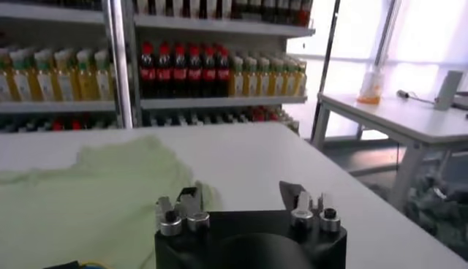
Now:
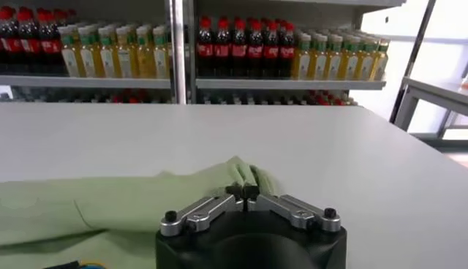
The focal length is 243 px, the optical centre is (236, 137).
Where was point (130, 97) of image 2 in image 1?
[73, 120]
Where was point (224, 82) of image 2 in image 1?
[167, 102]
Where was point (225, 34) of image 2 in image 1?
[166, 59]
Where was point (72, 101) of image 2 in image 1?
[4, 127]
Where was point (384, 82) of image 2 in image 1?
[306, 97]
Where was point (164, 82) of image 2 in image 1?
[109, 104]
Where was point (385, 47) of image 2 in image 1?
[304, 68]
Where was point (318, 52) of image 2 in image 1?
[250, 74]
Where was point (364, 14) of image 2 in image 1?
[288, 39]
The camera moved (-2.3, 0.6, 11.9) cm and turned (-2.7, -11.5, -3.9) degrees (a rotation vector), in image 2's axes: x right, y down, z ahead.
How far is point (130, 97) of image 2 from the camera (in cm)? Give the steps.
Match in image 1: (73, 120)
Lens distortion: small
With the camera's turn undone = (73, 120) rotated by (2.7, 11.5, 3.9) degrees = (137, 102)
Disparity in x = 137 − 130 = 7 px, too small to triangulate
Depth ≈ 116.2 cm
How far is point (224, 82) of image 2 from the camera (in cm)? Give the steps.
Match in image 1: (167, 102)
Lens distortion: small
With the camera's turn undone = (167, 102) rotated by (2.7, 11.5, 3.9) degrees = (220, 89)
Disparity in y = 89 − 82 = 7 px, too small to triangulate
Depth ≈ 105.0 cm
